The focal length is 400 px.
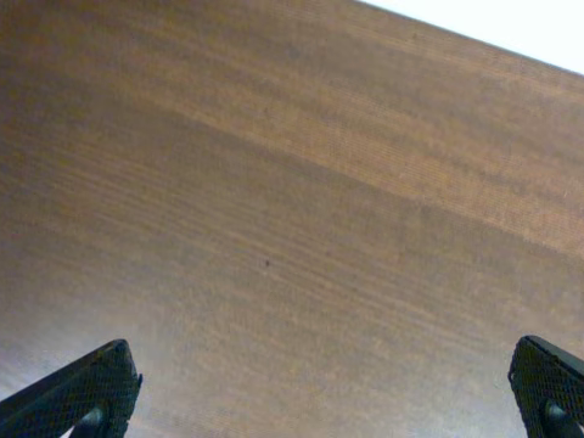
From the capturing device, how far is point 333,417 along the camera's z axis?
31.4 cm

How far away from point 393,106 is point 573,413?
298mm

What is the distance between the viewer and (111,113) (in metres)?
0.36

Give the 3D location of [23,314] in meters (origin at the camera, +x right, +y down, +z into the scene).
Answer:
(-0.226, 0.081, 0.354)

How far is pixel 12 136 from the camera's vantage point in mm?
371

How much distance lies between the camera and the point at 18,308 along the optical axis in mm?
355

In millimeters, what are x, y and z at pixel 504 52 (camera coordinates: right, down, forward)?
(184, -144, 325)

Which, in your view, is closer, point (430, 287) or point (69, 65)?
point (430, 287)

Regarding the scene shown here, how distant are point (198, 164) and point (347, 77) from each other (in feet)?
0.49

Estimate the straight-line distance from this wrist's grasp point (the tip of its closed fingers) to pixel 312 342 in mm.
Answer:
237

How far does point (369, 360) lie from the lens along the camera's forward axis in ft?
1.03

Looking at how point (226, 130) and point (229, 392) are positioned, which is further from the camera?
point (226, 130)

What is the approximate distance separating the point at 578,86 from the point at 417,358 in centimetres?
26.8

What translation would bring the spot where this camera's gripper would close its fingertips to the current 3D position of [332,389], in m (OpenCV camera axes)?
(0.026, 0.104, 0.221)

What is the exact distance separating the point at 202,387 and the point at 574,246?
32.7 centimetres

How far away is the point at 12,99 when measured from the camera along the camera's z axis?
1.230ft

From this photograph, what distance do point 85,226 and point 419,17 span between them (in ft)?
1.12

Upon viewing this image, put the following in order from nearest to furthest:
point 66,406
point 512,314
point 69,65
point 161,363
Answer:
point 66,406, point 512,314, point 161,363, point 69,65

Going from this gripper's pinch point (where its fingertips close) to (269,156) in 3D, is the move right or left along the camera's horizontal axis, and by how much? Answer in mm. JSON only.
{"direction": "left", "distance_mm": 26}

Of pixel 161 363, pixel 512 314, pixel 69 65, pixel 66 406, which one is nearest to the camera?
pixel 66 406

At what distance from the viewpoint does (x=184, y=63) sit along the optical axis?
35.8 cm

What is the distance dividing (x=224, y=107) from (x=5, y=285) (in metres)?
0.24

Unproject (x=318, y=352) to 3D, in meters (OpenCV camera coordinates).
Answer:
(0.022, 0.108, 0.321)

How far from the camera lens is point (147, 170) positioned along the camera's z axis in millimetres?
353

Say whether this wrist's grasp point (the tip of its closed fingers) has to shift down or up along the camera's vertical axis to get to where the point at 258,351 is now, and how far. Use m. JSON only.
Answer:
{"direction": "down", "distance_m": 0.074}

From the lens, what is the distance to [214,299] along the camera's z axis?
13.19 inches
